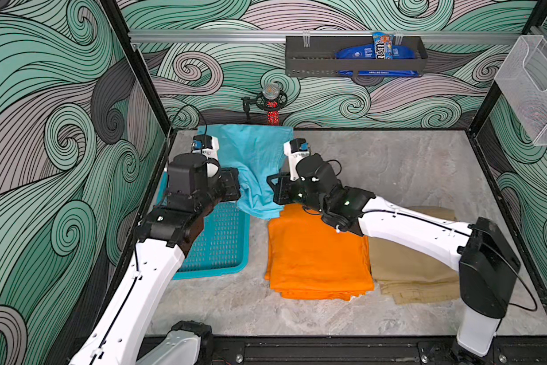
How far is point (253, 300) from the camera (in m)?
0.836
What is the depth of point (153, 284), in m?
0.453
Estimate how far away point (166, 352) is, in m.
0.554
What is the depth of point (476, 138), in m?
1.275
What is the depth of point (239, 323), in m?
0.801
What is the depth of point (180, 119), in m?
1.251
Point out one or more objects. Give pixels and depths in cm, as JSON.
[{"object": "black base rail", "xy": [227, 357], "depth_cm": 74.0}]
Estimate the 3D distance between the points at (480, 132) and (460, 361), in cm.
86.7
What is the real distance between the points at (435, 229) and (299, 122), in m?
0.818
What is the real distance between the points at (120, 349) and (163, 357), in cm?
17.6
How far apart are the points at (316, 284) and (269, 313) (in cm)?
14.0
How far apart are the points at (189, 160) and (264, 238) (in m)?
0.460
